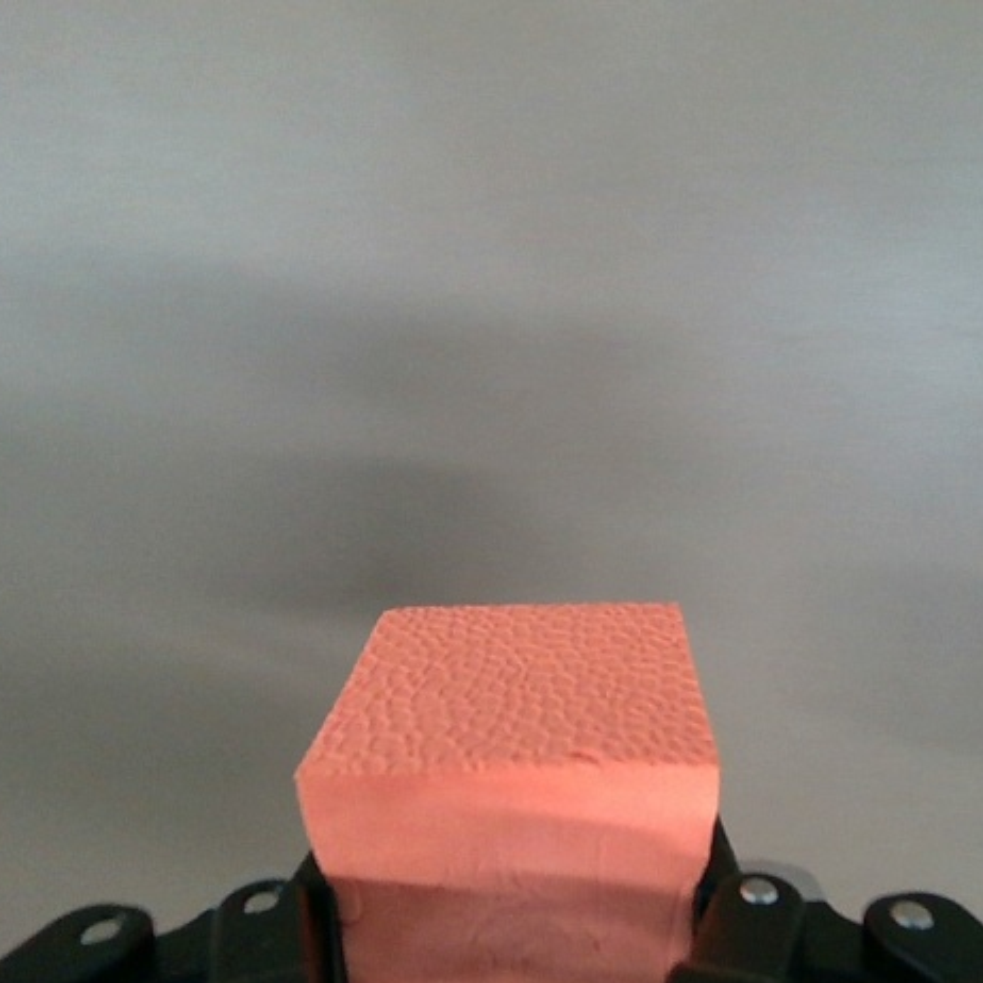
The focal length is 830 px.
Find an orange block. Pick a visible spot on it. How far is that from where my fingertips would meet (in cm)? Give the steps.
Where the fingertips would meet: at (532, 813), depth: about 16.4 cm
Orange block: at (507, 777), depth: about 11.5 cm
Forward = object depth - fingertip depth = 11.5 - 16.4 = -4.9 cm
Right of the fingertips: about 0.0 cm
Down from the fingertips: about -2.3 cm
Total distance = sqrt(forward^2 + right^2 + down^2) = sqrt((-4.9)^2 + 0.0^2 + (-2.3)^2) = 5.4 cm
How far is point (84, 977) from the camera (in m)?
0.097
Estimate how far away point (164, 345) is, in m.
0.360
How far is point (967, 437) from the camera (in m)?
0.328
